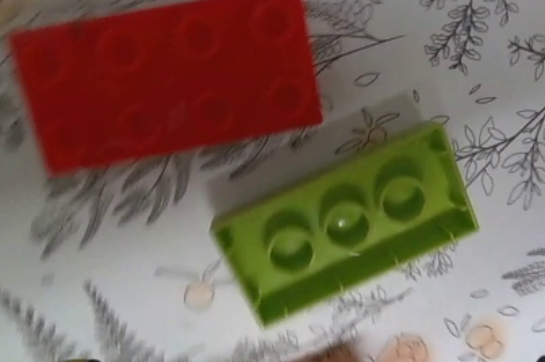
If this picture were rotated 90 degrees counterclockwise, which of the red lego at (203, 73) or the green brick at (392, 203) would be further left? the red lego
To tow the red lego at (203, 73) farther from the green brick at (392, 203), which way should the robot drag it, right or left? left
If the image were rotated a full 360 degrees, which side would the green brick at (392, 203) be on, right or left? right
